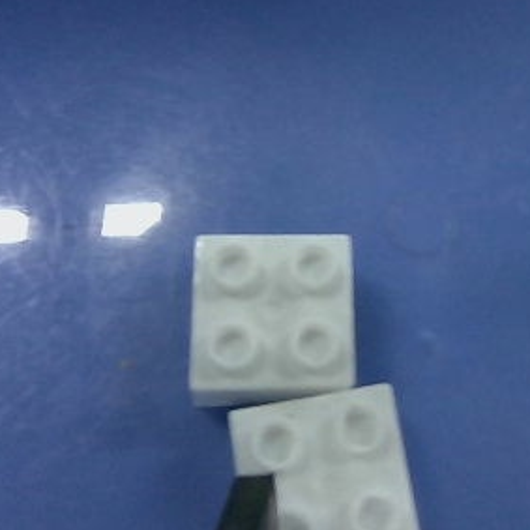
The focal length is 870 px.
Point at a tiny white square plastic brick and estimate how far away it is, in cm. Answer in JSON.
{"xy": [274, 311], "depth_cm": 17.5}
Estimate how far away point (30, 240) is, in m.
0.19
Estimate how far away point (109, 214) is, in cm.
19.8
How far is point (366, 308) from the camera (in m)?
0.20
